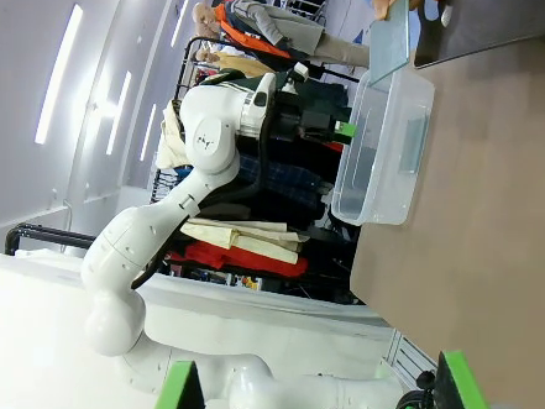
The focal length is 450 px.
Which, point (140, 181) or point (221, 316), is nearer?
point (221, 316)

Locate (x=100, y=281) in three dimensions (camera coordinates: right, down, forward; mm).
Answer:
(-326, 139, 791)

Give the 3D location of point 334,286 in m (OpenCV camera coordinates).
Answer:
(0.351, 0.466, 2.505)

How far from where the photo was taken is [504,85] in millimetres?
597

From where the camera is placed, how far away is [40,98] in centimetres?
290.0

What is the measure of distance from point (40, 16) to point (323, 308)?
2.54 metres

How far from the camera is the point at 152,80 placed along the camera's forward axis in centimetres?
673.9

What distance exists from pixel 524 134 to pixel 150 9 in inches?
229.24

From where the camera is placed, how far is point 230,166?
84.7 cm

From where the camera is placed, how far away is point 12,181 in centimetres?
274.7

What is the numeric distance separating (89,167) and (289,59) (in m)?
2.63

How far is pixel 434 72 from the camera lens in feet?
2.75

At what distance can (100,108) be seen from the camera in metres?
4.58

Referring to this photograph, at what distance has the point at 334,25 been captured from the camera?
19.381ft

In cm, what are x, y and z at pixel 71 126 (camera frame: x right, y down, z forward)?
(-186.7, -73.8, 381.5)

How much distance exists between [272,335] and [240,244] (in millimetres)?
443

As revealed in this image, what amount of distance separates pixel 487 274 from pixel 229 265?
1.67m

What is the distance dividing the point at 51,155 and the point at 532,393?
3.80 m

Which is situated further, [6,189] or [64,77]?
[64,77]

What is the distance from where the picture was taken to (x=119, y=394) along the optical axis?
1.90 m

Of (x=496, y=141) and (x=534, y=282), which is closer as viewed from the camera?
(x=534, y=282)

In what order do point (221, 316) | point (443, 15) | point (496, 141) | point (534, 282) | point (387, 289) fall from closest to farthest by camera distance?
point (534, 282), point (496, 141), point (443, 15), point (387, 289), point (221, 316)

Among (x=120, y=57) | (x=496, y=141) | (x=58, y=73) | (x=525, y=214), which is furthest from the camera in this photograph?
(x=120, y=57)
